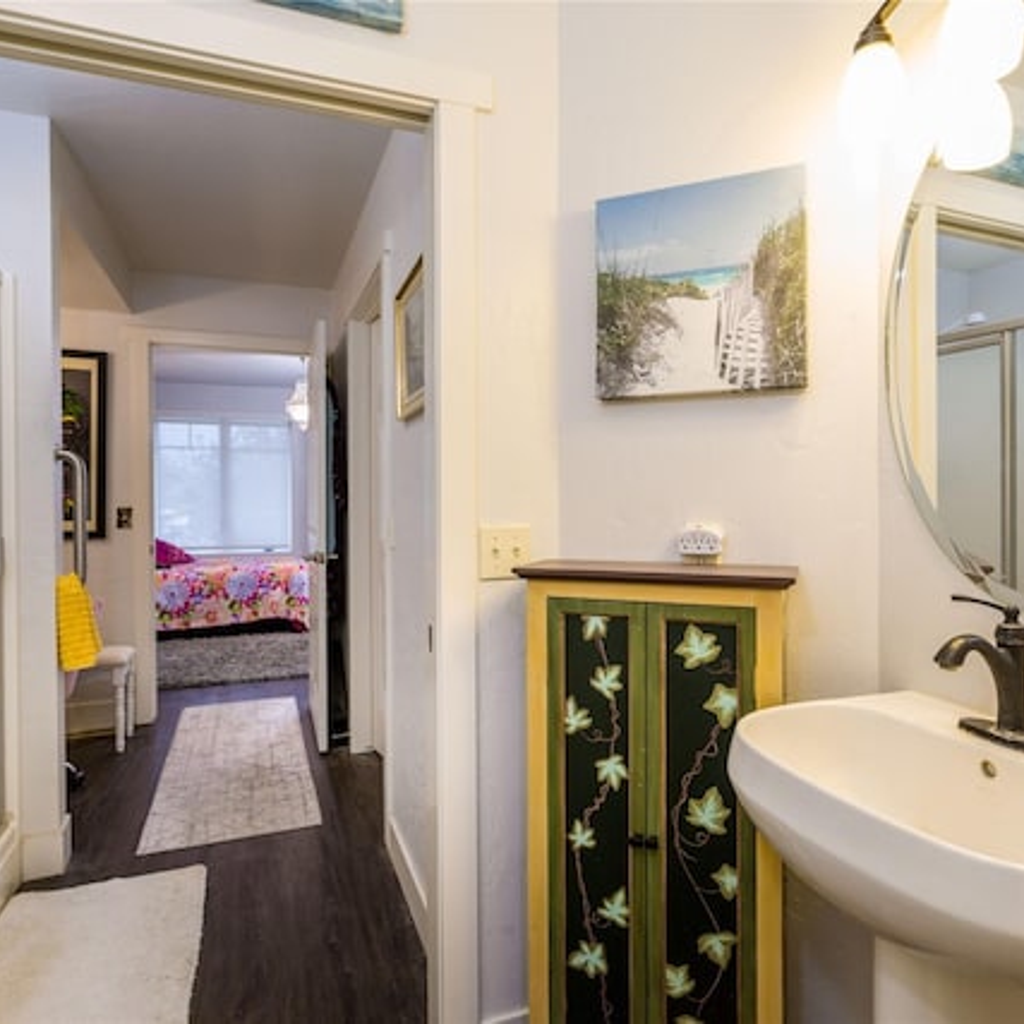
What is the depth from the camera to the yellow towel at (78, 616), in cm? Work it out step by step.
Edge pixels: (72, 572), (77, 671)
True size across the line of sight ≈ 38.8 cm
Size in the image = √((77 − 72)² + (671 − 572)²) = 99 px
Focal length ≈ 660 px
Depth = focal length × true size ÷ size in the image = 660 × 38.8 ÷ 99 = 258.7 cm
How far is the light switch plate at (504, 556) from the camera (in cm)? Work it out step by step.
Edge pixels: (504, 525), (504, 580)
True size across the line of sight ≈ 12.0 cm
Size in the image = 580 − 525 = 55 px
Depth = focal length × true size ÷ size in the image = 660 × 12.0 ÷ 55 = 144.0 cm
